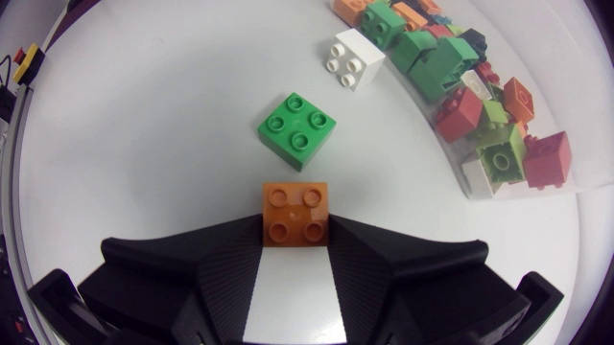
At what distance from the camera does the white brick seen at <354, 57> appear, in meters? 0.124 m
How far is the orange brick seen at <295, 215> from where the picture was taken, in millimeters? 94 mm
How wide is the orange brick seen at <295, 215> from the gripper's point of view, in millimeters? 29 mm
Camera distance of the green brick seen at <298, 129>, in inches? 4.6 in
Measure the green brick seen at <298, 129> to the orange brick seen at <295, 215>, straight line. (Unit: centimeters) 4.6 cm
